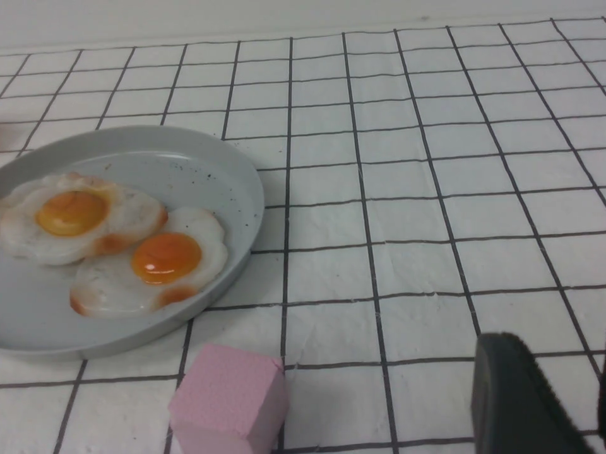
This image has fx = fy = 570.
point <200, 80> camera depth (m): 0.482
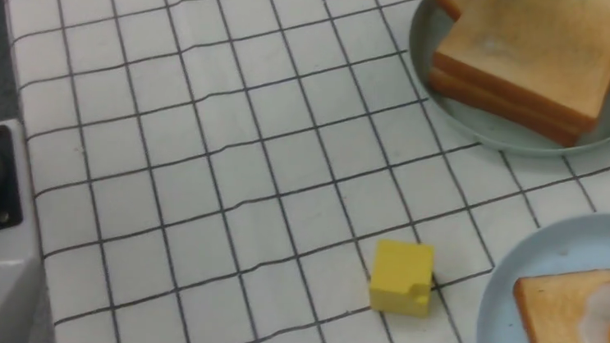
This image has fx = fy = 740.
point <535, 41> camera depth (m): 0.526
